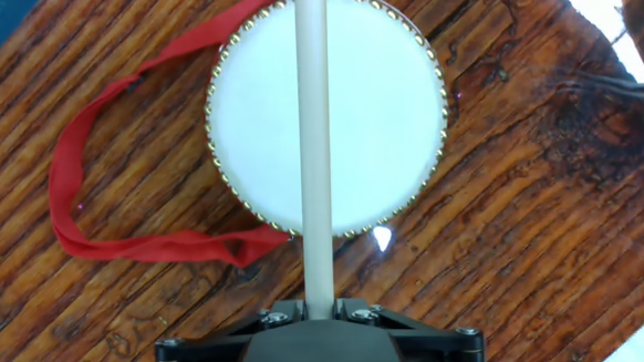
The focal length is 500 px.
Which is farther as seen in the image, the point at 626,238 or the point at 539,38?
the point at 626,238

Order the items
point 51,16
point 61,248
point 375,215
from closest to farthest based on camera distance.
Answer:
point 375,215 → point 51,16 → point 61,248

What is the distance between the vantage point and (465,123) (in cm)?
44.9

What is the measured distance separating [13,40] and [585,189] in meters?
0.520

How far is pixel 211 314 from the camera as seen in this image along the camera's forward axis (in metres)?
0.472

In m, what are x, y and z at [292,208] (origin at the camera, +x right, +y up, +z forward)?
(-0.020, -0.019, 0.339)

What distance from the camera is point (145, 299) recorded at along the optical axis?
0.467m

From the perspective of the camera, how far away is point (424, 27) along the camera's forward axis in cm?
43.2

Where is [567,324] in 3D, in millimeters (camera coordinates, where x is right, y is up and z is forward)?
(239, -140, 488)

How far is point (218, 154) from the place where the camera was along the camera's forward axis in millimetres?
334

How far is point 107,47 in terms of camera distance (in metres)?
0.426

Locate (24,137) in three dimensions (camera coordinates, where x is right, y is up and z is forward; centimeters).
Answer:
(-25.8, 3.7, 43.7)

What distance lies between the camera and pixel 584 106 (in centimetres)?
44.9

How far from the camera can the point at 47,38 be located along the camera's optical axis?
0.422m

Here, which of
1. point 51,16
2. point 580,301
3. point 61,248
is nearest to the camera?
point 51,16

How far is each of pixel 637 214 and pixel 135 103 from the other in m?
0.470

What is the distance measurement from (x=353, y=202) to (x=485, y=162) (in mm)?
175

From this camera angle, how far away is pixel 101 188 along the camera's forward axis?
44.7cm

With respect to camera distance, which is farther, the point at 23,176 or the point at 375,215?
the point at 23,176

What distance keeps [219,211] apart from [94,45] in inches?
6.93

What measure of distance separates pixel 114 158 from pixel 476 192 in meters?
0.327

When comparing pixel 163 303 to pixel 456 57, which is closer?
pixel 456 57

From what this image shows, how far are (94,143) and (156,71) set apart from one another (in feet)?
0.276
